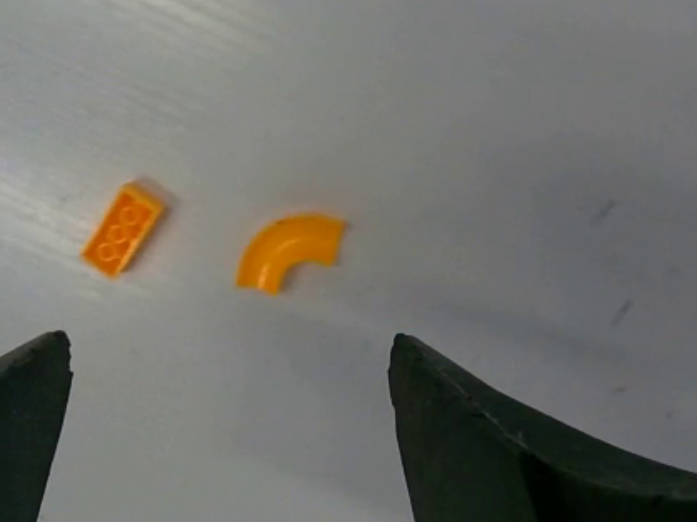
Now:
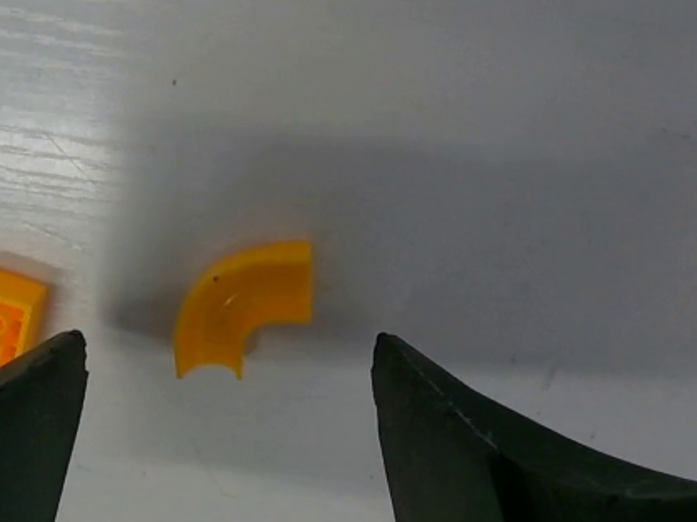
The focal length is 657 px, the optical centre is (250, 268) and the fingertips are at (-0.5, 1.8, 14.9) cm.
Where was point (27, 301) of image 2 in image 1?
[156, 207]
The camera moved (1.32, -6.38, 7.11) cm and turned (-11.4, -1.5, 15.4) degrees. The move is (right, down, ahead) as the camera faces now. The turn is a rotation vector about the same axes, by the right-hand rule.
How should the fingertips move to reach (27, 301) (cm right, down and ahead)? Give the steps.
Match in image 1: (156, 207)
Lens distortion: small
Corrected for the turn = (156, 207) rotated by (11.4, 1.5, -15.4) degrees = (139, 99)
Shift in y = 99 − 301 = -202 px
Pixels from centre = 99 − 268 = -169 px
Depth = (focal length × move down − pixels from centre × move ahead) / shift = (657 × (-6.38) − (-169) × 7.11) / (-202) = (-4191.66 − (-1201.59)) / (-202) = -2990.07 / (-202) = 14.8 cm
Right of the camera = (x − centre x) × depth / focal length = (27 − 250) × 14.8 / 657 = -5.0 cm
Down from the camera = (y − centre y) × depth / focal length = (301 − 268) × 14.8 / 657 = 0.7 cm
From the fingertips = (right, down, depth) − fingertips = (-5.0, 0.7, 14.8) − (-0.5, 1.8, 14.9) = (-4.5, -1.1, -0.1) cm
Between the fingers? maybe
